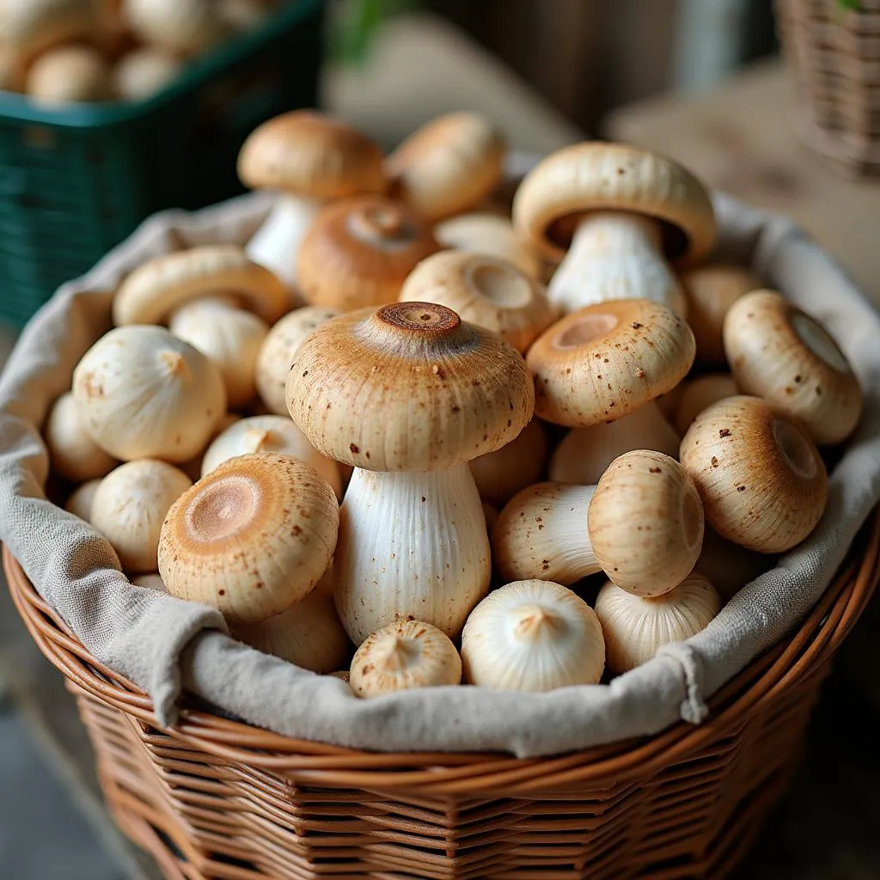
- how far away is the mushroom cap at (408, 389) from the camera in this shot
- about 40.3 cm
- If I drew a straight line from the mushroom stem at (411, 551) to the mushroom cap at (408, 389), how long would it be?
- about 5.5 cm
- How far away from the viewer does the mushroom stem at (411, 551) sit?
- about 43.4 cm
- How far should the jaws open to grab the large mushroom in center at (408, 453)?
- about 5.8 cm
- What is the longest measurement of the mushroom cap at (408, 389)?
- about 6.7 cm
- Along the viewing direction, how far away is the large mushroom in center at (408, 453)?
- about 40.3 cm
